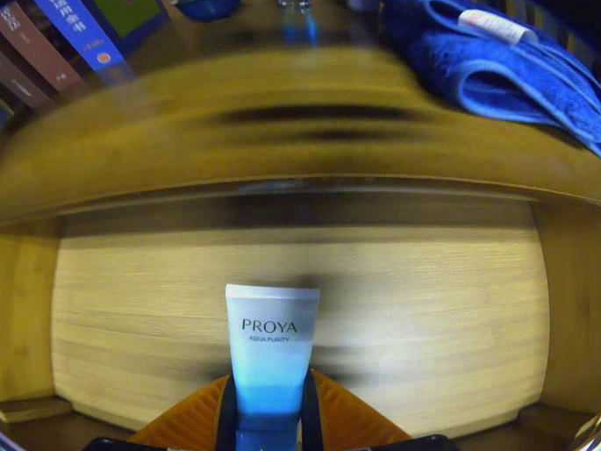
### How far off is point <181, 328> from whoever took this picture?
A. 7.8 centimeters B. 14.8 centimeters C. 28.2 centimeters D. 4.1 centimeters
B

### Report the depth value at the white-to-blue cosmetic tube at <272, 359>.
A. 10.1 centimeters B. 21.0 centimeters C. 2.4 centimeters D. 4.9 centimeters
A

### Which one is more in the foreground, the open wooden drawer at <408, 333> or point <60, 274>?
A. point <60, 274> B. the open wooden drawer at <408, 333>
B

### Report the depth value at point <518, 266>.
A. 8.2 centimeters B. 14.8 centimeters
B

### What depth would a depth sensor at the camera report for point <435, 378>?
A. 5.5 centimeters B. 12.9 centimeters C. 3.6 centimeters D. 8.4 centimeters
B

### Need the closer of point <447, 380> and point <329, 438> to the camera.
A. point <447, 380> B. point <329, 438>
B

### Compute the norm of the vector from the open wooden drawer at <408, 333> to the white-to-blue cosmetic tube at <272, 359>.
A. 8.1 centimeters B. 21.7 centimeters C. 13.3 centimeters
A

